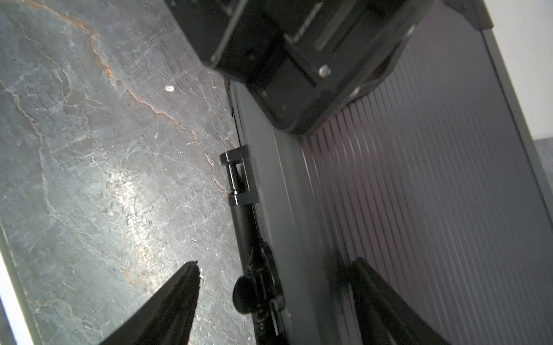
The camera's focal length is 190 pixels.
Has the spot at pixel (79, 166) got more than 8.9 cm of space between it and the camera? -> yes
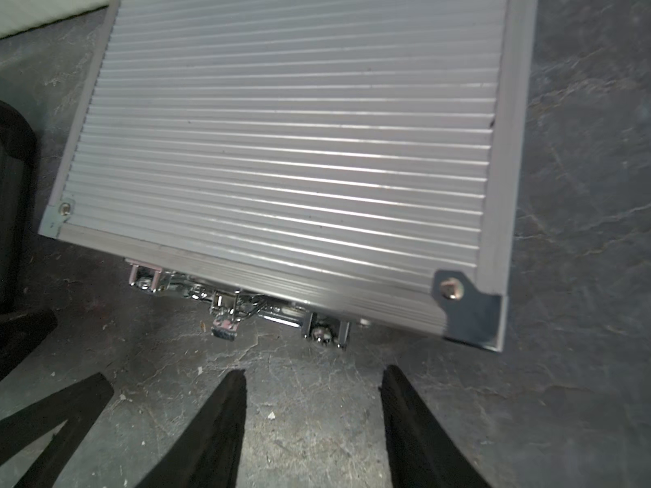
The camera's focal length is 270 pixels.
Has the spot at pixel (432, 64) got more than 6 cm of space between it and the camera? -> yes
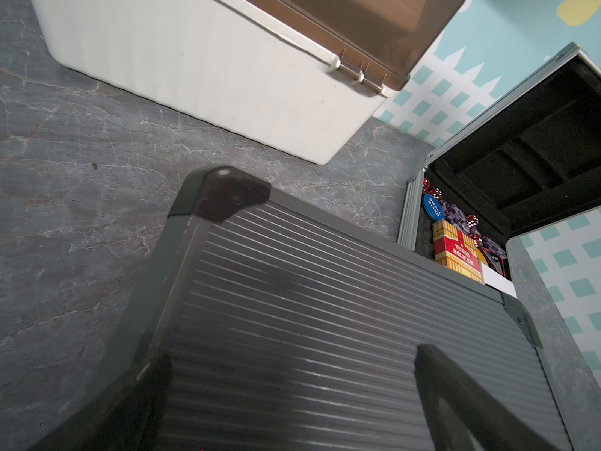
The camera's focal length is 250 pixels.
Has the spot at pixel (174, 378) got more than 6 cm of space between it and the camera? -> yes
